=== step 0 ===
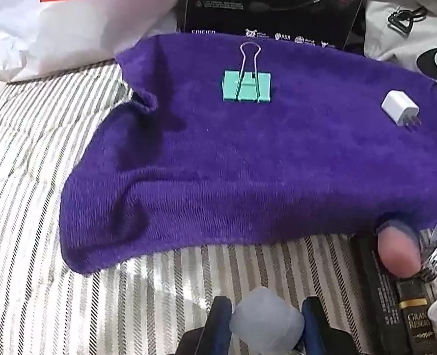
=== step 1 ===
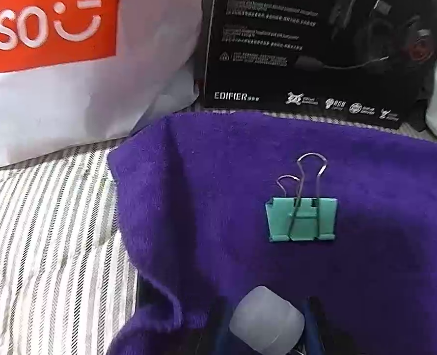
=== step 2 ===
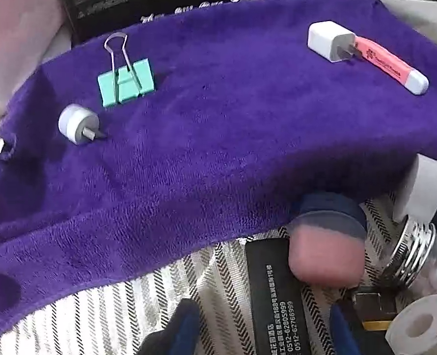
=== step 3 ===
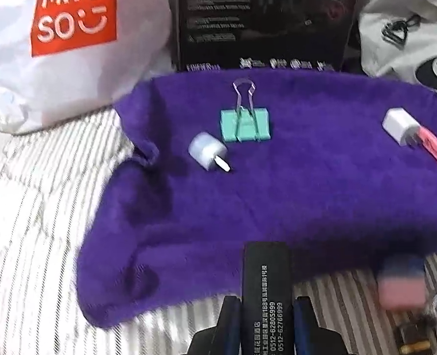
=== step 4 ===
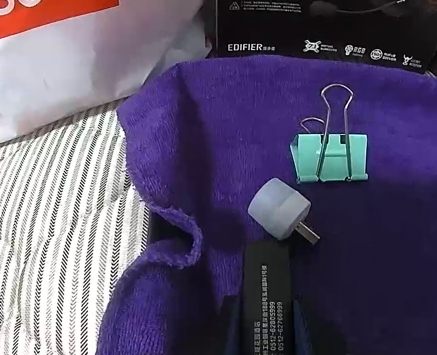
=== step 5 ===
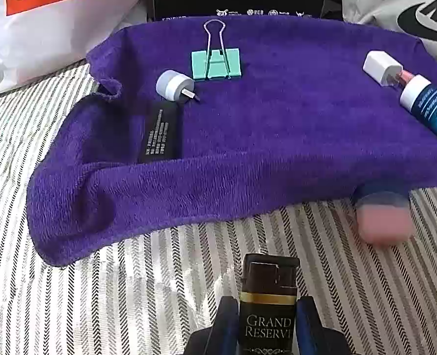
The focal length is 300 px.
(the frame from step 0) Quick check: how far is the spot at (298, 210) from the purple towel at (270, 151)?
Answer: 2.8 in
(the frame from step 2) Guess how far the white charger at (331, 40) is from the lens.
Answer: 8.0 in
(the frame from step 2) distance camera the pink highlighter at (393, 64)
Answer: 7.6 in
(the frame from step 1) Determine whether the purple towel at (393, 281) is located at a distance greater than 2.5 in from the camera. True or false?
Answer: True
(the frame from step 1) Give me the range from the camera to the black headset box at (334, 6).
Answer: 7.6 in
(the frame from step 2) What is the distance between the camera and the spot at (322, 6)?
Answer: 9.8 in
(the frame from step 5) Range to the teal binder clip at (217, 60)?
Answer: 9.8 in
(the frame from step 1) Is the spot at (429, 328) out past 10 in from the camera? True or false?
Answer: False
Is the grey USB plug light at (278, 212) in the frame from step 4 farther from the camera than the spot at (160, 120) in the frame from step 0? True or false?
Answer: False
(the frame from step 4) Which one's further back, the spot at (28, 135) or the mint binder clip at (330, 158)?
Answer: The spot at (28, 135)
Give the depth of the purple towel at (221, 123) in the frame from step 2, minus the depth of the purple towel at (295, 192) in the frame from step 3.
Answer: -1.5 in
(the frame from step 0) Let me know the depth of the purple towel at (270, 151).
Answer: 8.6 in
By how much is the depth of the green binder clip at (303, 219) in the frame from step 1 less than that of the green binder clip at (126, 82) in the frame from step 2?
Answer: 1.6 in
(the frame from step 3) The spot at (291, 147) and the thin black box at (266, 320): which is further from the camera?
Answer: The spot at (291, 147)
